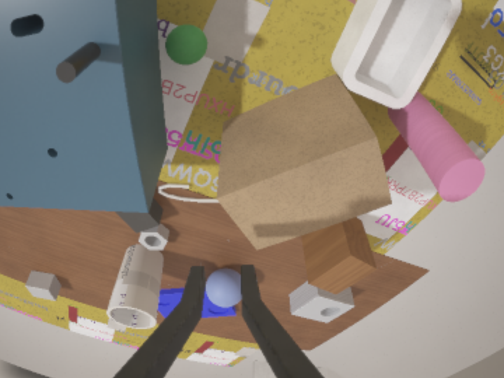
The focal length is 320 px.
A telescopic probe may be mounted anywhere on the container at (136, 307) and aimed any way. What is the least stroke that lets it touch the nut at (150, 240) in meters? 0.01
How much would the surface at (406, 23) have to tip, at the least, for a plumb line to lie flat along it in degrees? 90
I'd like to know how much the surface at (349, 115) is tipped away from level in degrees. 90
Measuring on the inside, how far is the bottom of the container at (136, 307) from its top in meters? 0.07
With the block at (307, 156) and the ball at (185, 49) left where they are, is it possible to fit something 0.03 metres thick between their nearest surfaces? Yes
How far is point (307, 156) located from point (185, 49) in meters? 0.09
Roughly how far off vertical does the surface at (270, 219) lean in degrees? 90
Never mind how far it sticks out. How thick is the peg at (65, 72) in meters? 0.01
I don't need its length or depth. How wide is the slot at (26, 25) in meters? 0.01
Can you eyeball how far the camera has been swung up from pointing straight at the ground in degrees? 41
